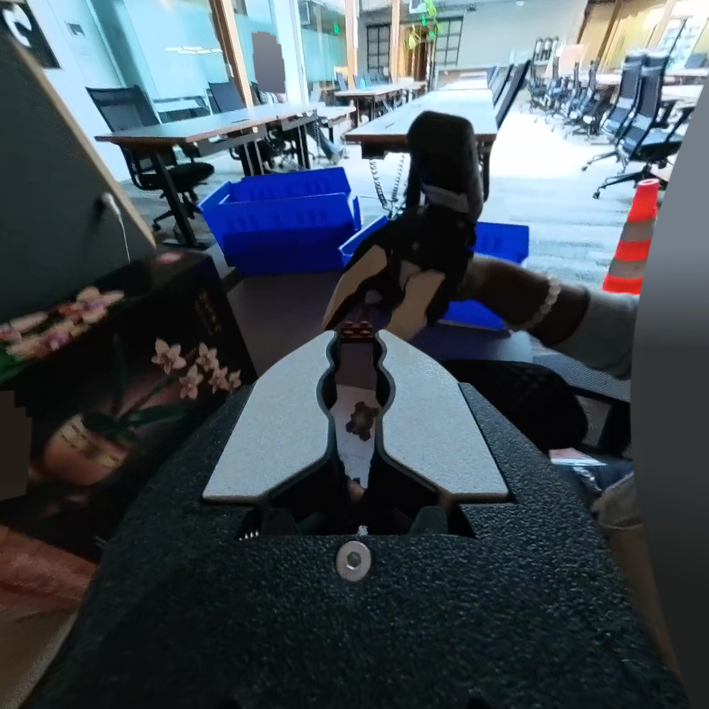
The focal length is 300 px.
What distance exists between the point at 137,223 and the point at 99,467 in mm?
274

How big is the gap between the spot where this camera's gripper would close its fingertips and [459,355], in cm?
33.9

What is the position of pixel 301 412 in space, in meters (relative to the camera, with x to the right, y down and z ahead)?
(-0.015, 0.016, 0.085)

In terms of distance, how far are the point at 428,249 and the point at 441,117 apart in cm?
8.9

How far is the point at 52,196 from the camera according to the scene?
278mm

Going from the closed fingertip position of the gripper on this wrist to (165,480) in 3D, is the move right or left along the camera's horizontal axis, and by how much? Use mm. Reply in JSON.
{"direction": "left", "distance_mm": 43}

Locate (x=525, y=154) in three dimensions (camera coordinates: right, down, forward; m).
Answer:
(2.389, -2.786, 4.153)

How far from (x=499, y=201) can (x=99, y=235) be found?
11.342 ft

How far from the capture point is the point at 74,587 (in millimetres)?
234

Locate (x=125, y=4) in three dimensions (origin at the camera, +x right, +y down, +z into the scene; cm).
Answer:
(-277.9, -425.4, 361.3)

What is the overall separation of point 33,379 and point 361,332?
20.9 centimetres

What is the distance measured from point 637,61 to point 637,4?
386.4cm

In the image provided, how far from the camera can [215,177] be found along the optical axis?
13.454ft

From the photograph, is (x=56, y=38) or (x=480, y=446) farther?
(x=56, y=38)

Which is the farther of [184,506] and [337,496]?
[337,496]

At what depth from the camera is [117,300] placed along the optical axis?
23.4 cm

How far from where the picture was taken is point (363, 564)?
52 mm

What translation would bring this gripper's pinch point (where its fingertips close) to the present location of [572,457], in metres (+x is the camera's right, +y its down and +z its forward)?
(0.288, 0.145, 0.249)

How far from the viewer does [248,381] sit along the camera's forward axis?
15.68 inches

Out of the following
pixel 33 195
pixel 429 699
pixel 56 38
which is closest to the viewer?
pixel 429 699

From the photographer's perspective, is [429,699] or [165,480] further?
[165,480]

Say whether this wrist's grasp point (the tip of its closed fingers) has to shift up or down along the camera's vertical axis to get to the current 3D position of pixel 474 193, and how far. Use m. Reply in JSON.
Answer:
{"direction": "up", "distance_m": 0.121}

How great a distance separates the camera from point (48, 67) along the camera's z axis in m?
3.335

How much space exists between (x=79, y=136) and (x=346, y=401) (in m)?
0.398

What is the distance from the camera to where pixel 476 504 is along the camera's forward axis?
0.062 metres

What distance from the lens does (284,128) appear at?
293.8 cm

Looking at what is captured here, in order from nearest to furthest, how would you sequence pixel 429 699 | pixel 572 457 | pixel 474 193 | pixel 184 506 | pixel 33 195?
pixel 429 699 < pixel 184 506 < pixel 474 193 < pixel 33 195 < pixel 572 457
